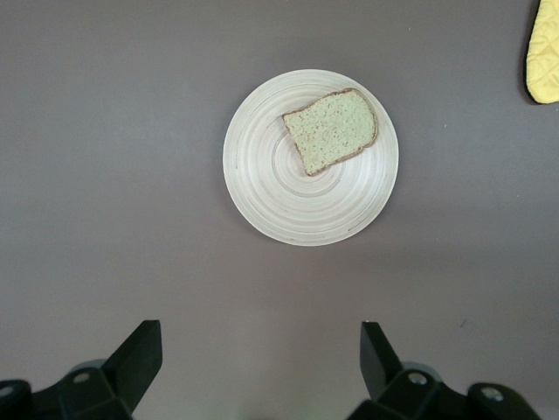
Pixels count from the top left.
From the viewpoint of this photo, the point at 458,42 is 58.5 cm away.
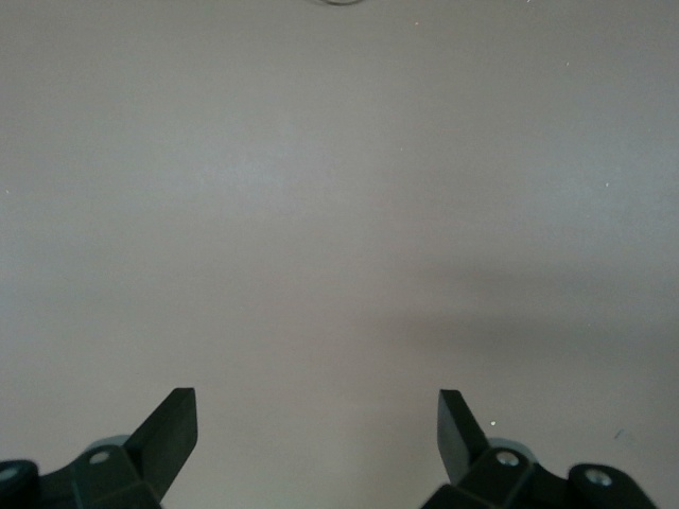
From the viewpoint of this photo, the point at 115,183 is 64.3 cm away.
